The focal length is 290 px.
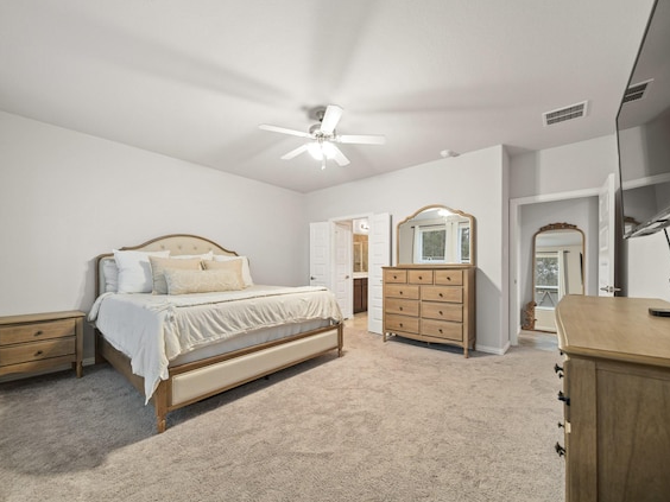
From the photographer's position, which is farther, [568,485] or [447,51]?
[447,51]

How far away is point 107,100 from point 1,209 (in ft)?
5.04

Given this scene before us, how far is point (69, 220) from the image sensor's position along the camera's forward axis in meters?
3.27

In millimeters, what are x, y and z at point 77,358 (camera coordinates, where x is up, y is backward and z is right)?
(-1050, -2882, -2489)

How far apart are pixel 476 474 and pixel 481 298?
2559mm

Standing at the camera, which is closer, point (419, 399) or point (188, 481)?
point (188, 481)

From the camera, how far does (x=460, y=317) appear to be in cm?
345

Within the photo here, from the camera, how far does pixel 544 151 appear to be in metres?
3.64

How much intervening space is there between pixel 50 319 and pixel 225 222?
2.39m

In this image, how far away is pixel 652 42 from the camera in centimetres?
115

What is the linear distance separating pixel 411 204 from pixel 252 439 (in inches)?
143

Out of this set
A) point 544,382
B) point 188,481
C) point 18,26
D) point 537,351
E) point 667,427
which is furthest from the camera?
point 537,351

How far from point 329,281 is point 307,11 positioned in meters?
4.23

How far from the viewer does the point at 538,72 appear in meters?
2.17

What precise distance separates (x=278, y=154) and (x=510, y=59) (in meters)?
2.76

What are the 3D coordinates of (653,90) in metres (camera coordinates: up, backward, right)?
(0.67, -1.17, 1.34)

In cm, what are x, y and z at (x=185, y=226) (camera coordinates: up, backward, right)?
(36, -422, -213)

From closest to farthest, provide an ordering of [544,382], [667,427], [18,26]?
[667,427]
[18,26]
[544,382]

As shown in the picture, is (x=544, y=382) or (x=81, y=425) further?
(x=544, y=382)

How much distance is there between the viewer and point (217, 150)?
3799 millimetres

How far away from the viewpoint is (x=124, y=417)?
218cm

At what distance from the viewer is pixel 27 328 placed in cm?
266

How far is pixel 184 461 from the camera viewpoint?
1.68 meters
